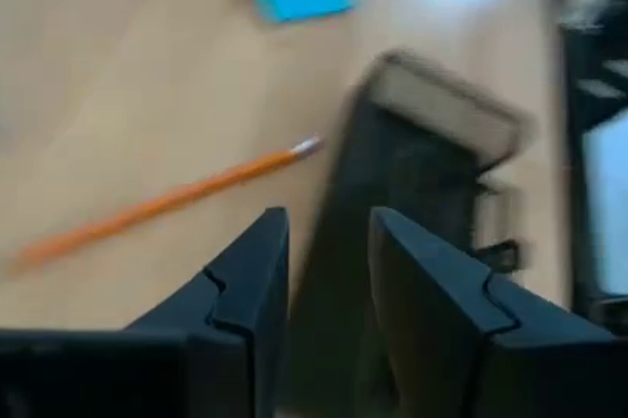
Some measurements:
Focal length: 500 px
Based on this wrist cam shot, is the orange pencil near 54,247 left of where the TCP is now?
yes
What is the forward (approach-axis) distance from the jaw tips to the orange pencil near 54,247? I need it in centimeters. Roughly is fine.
11cm
